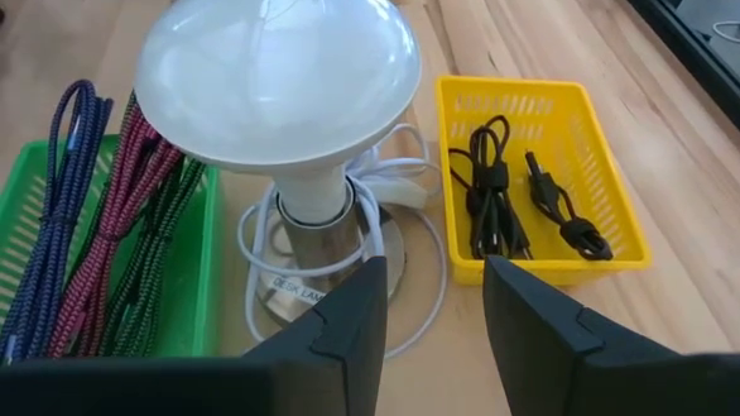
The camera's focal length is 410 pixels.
The horizontal and vertical correction to target the green basket near 202,287 is 0.106 m left and 0.053 m down.
In the gripper's forward direction, the gap from the tips to the yellow basket near 594,149 measures 0.178 m.
To center on the yellow basket near 594,149, the arm must translate right.
Measured against the claw, the white dome-headed lamp near 278,66 lies left.
